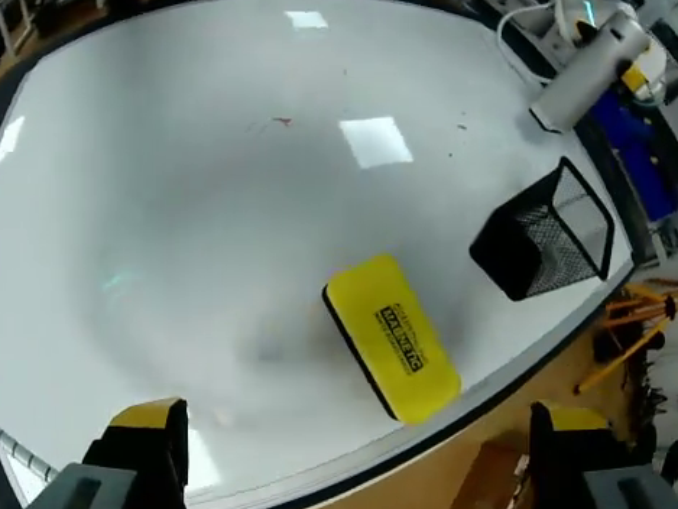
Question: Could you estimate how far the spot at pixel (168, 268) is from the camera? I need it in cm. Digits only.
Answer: 18.8

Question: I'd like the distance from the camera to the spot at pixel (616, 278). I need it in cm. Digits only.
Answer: 31.0

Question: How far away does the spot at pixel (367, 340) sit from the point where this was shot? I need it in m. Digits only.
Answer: 0.181

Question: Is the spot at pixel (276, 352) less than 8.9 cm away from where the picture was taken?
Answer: Nope.

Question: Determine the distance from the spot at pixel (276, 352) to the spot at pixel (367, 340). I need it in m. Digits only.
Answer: 0.059

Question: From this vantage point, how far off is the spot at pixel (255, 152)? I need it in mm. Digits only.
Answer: 232

